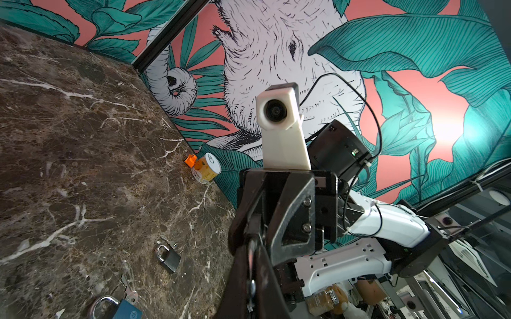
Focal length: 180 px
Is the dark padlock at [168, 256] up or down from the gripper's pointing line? down
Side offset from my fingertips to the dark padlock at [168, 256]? 15.0 cm to the left
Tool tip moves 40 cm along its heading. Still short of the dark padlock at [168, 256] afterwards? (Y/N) N
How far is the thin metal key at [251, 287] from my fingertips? 2.7 cm
